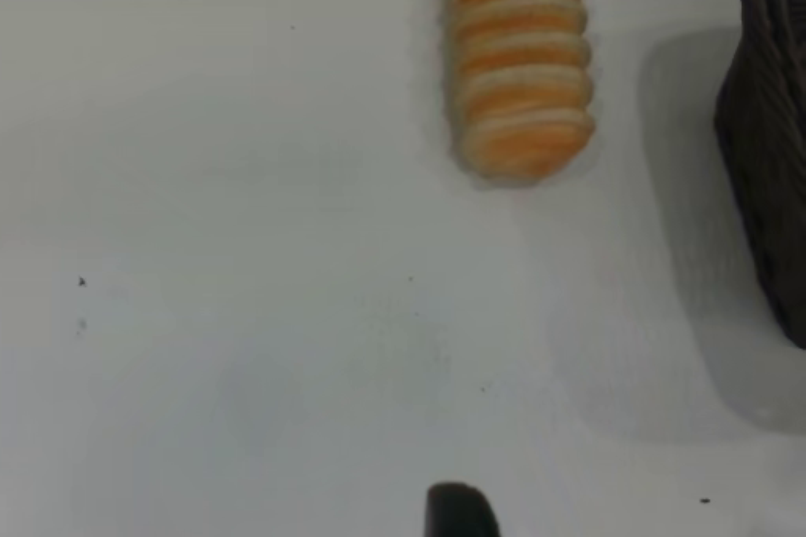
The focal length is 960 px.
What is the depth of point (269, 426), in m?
0.433
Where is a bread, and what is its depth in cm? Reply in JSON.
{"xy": [522, 63], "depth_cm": 43.2}
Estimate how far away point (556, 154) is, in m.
0.432
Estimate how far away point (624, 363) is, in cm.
44.2
